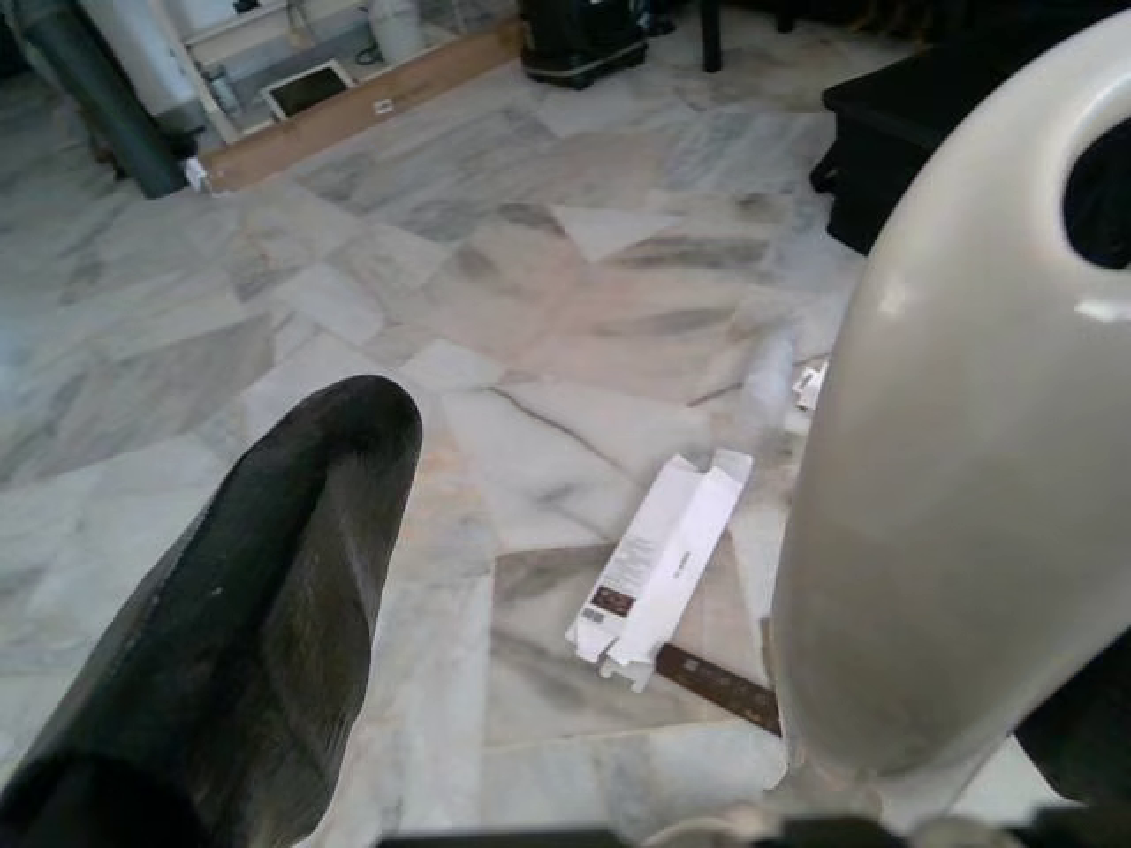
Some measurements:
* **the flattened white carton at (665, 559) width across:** 11 cm
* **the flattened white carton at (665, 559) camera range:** 86 cm
